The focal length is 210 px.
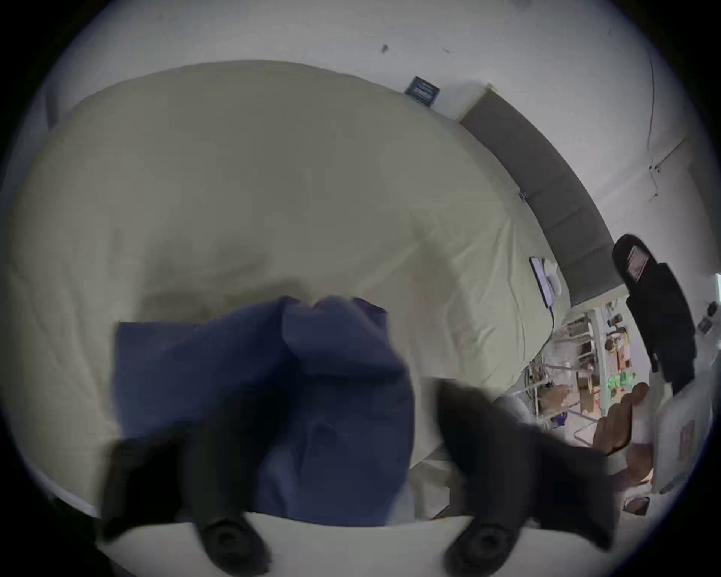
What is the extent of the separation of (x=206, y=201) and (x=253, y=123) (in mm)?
172

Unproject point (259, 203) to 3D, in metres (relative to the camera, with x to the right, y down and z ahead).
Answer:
(-0.104, -0.088, 0.190)

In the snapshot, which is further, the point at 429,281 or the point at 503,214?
the point at 503,214

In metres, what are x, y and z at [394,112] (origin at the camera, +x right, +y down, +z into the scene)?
(0.095, -0.516, 0.475)

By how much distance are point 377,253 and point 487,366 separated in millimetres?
236

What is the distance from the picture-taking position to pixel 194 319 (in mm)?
133

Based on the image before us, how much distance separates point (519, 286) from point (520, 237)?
0.697ft

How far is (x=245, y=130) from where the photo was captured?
21.6cm

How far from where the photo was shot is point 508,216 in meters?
0.510

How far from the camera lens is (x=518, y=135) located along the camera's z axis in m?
0.619

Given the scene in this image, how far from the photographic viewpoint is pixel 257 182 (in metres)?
0.197

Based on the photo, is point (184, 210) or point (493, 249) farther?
point (493, 249)

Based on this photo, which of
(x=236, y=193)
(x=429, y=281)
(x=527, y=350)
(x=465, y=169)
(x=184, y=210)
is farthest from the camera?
(x=465, y=169)

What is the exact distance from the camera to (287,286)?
17.7cm

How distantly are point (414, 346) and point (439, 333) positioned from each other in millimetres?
45

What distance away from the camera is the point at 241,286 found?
159 mm

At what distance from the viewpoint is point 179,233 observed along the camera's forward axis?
0.143 metres

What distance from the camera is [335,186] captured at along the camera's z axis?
9.59 inches

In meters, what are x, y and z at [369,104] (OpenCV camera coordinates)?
(0.021, -0.487, 0.424)

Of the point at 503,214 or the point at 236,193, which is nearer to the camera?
the point at 236,193

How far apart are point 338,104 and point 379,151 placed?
19.4cm

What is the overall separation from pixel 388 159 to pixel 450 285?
23.7 centimetres

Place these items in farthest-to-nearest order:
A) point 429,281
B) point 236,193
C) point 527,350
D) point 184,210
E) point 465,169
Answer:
point 465,169 > point 527,350 > point 429,281 > point 236,193 > point 184,210
